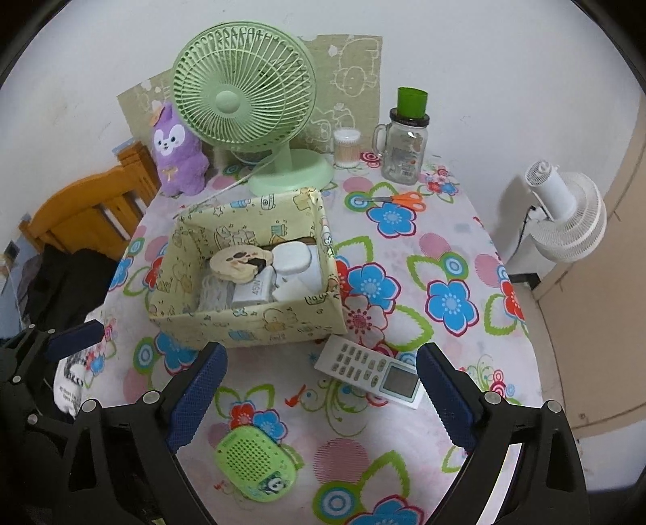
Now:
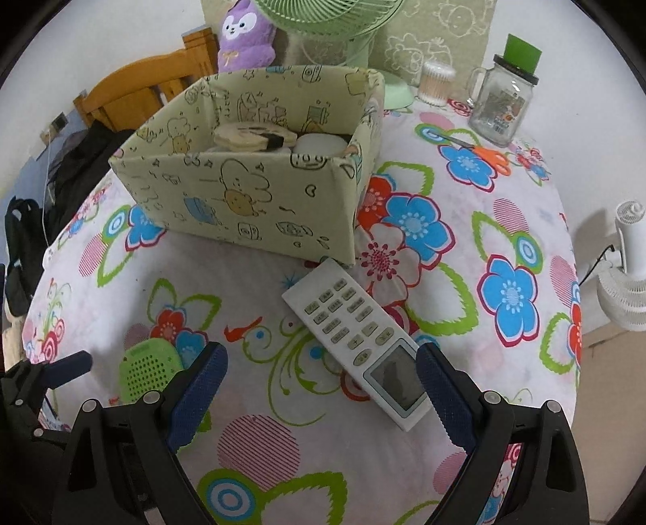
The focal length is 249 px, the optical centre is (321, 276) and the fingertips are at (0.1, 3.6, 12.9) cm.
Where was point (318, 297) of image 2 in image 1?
[336, 359]
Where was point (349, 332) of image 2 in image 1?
[361, 371]
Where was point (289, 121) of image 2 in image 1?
[258, 239]
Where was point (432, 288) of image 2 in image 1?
[397, 324]
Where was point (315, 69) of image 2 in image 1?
[269, 199]
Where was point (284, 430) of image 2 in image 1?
[349, 441]
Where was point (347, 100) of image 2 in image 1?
[298, 215]
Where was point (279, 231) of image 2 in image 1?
[299, 332]
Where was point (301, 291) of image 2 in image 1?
[324, 360]
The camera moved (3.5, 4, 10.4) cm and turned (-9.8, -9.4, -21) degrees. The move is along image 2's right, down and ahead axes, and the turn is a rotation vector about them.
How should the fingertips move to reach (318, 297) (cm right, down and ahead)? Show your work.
Match in image 1: (336, 359)
Lens distortion: small
With the camera's turn undone = (336, 359) rotated by (9.8, 9.4, 21) degrees = (353, 323)
Shift in x = 353 − 318 = 35 px
Pixels from centre = 353 − 321 = 32 px
Depth = (focal length × move right − pixels from centre × move ahead) ÷ shift = (249 × 3.5 − 32 × 10.4) ÷ 35 = (871.5 − 332.8) ÷ 35 = 538.7 ÷ 35 = 15.4 cm
Right of the camera = (x − centre x) × depth ÷ focal length = (318 − 321) × 15.4 ÷ 249 = -0.2 cm
Down from the camera = (y − centre y) × depth ÷ focal length = (297 − 276) × 15.4 ÷ 249 = 1.3 cm
From the fingertips = (right, down, depth) − fingertips = (-0.2, 1.3, 15.4) − (0.1, 3.6, 12.9) = (-0.3, -2.3, 2.5) cm
Would closing now pinch that exact spot? no
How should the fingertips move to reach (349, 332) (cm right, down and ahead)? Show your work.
Match in image 1: (361, 371)
Lens distortion: small
With the camera's turn undone = (361, 371) rotated by (9.8, 9.4, 21) degrees = (371, 342)
Shift in x = 371 − 349 = 22 px
Pixels from centre = 371 − 321 = 50 px
Depth = (focal length × move right − pixels from centre × move ahead) ÷ shift = (249 × 3.5 − 50 × 10.4) ÷ 22 = (871.5 − 520) ÷ 22 = 351.5 ÷ 22 = 16.0 cm
Right of the camera = (x − centre x) × depth ÷ focal length = (349 − 321) × 16.0 ÷ 249 = 1.8 cm
Down from the camera = (y − centre y) × depth ÷ focal length = (332 − 276) × 16.0 ÷ 249 = 3.6 cm
From the fingertips = (right, down, depth) − fingertips = (1.8, 3.6, 16.0) − (0.1, 3.6, 12.9) = (1.7, 0.0, 3.1) cm
Would closing now pinch that exact spot? no
